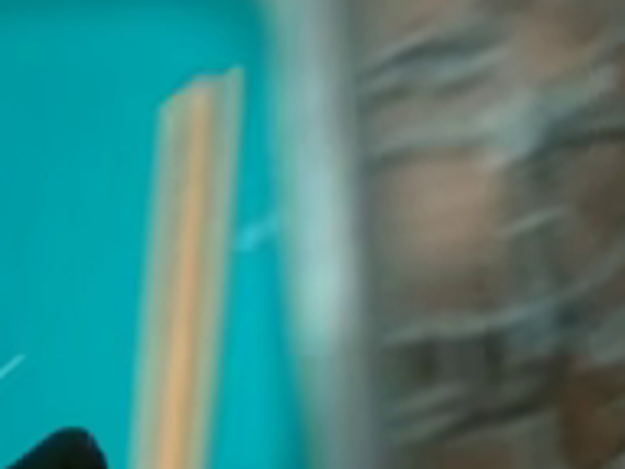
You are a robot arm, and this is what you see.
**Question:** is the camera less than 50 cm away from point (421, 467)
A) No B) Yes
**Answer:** B) Yes

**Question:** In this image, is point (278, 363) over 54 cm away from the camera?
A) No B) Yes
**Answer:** A) No

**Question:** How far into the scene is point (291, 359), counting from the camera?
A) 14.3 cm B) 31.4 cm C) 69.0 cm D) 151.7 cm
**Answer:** B) 31.4 cm

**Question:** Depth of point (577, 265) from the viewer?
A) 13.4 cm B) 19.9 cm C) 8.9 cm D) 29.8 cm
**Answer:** D) 29.8 cm

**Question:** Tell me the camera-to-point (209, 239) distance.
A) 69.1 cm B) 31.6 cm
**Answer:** B) 31.6 cm

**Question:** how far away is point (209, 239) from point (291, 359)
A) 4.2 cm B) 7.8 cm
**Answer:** A) 4.2 cm

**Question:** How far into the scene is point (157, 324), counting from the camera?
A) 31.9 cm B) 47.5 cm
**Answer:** A) 31.9 cm

